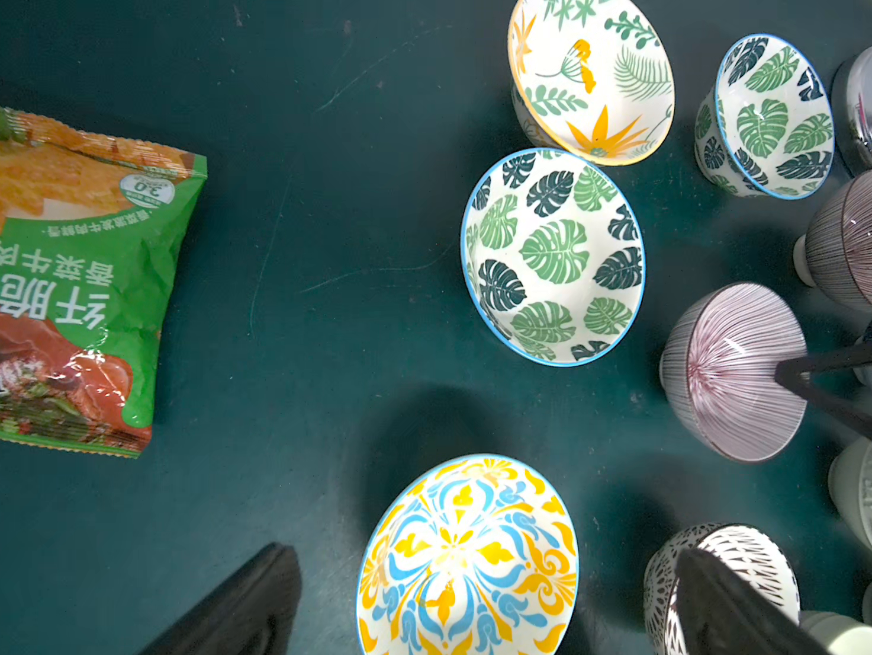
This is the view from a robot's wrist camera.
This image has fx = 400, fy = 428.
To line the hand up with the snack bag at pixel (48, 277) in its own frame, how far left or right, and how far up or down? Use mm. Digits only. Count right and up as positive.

(-189, 35)

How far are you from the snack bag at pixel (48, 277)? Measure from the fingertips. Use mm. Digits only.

217

